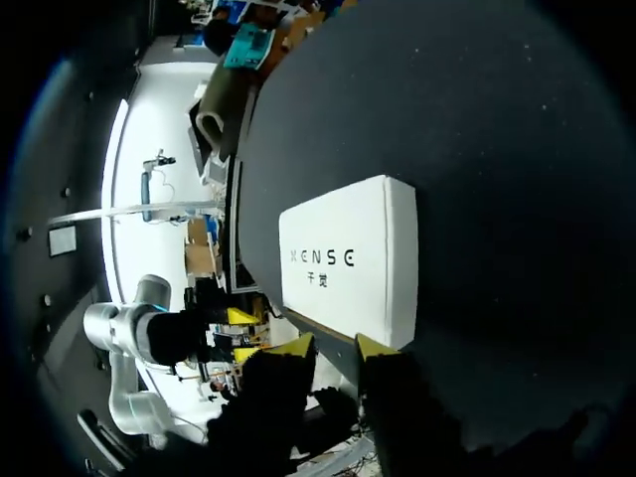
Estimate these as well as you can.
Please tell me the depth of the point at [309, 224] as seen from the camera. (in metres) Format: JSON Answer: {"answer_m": 0.239}
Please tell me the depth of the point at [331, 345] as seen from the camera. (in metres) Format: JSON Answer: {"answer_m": 0.289}
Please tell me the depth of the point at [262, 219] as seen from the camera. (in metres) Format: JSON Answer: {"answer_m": 0.505}
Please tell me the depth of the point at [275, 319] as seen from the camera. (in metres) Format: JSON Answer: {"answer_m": 2.653}
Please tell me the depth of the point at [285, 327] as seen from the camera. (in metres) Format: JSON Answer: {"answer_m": 2.417}
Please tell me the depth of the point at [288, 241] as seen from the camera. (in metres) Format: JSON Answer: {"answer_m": 0.288}
